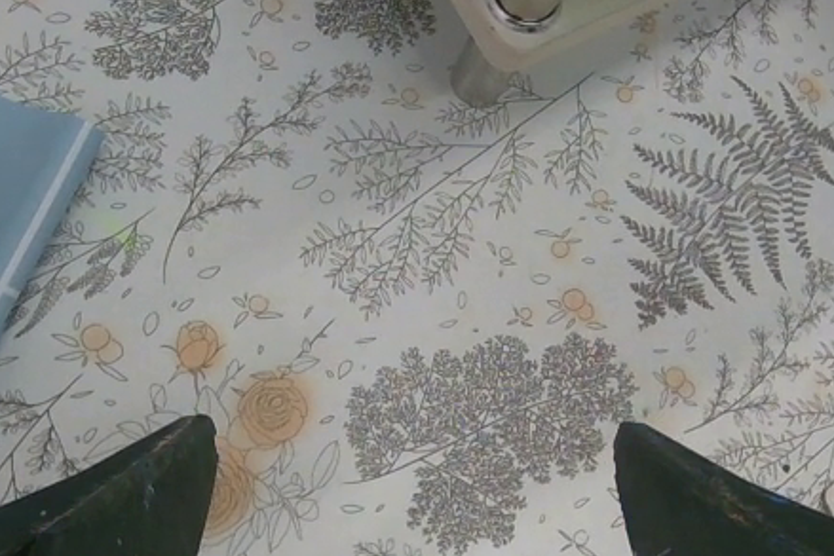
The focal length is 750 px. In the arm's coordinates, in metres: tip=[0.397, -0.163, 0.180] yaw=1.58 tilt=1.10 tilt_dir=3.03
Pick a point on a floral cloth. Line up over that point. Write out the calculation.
Floral cloth: at (707, 236)
Going straight down, the gripper lands at: (324, 471)
Gap right in the image ≈ 0.179 m
Gap up in the image ≈ 0.114 m
Image right, in the arm's axes = (cos(yaw), sin(yaw)) = (cos(1.58), sin(1.58)) = (-0.009, 1.000)
Image up, in the arm's axes = (-sin(yaw), cos(yaw)) = (-1.000, -0.009)
Move = gap right × image right + gap up × image up = 0.179 × (-0.009, 1.000) + 0.114 × (-1.000, -0.009) = (-0.116, 0.178) m
Goal = tip + move = (0.397, -0.163) + (-0.116, 0.178) = (0.281, 0.015) m
Distance to move = √((-0.116)² + 0.178²) = 0.212 m
Already lined up (within 0.02 m)? 0.212 ≥ 0.02, so no
